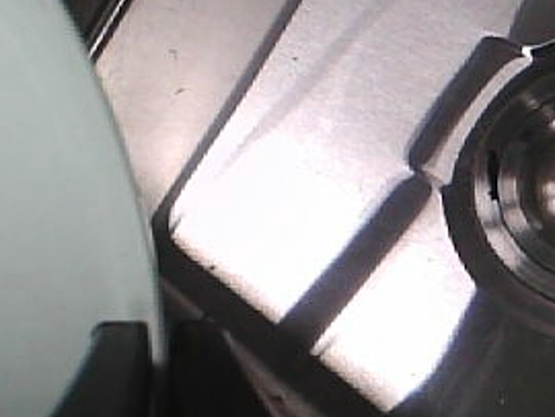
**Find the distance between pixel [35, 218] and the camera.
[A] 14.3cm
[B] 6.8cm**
A

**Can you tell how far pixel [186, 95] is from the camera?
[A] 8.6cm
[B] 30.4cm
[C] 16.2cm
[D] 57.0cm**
D

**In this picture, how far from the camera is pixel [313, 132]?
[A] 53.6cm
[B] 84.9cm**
A

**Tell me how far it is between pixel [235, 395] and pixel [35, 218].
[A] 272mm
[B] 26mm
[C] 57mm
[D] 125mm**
C

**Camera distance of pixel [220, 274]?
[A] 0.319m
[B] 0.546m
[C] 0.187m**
B

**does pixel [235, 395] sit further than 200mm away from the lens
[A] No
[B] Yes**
A

